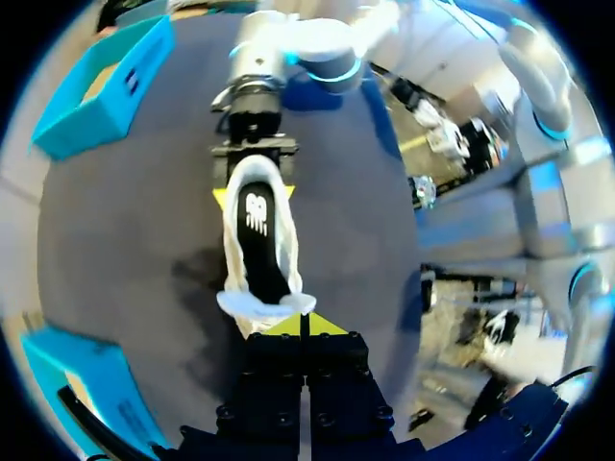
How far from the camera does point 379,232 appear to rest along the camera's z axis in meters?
0.391

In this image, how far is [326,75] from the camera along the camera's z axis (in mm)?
276

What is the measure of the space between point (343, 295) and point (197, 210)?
0.290m

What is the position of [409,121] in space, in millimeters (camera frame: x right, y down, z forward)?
(1070, -1170, 1659)

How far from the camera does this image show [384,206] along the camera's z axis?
40.6 centimetres

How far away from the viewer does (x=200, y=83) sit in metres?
0.319

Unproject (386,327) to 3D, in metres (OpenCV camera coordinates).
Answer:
(0.168, 0.191, 0.368)

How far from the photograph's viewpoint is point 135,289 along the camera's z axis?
0.792 ft

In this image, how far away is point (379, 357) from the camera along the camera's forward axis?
0.353 metres

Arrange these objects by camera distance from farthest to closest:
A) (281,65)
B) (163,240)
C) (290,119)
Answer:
1. (290,119)
2. (163,240)
3. (281,65)

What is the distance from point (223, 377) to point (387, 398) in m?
0.383

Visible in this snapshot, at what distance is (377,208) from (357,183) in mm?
65

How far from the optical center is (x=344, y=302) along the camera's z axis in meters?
0.348

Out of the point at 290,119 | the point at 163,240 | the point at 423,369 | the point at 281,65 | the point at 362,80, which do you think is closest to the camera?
the point at 281,65

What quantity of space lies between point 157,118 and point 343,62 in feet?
1.228

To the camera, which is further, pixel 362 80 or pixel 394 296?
pixel 362 80

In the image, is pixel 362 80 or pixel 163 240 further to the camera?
pixel 362 80

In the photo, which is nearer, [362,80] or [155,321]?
[155,321]

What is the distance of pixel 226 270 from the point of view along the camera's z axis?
0.298m

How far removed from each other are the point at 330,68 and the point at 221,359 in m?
0.517

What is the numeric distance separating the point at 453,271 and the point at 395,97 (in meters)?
1.956

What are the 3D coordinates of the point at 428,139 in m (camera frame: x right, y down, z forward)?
(1.288, -1.005, 1.692)

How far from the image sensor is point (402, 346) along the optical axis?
14.73 inches
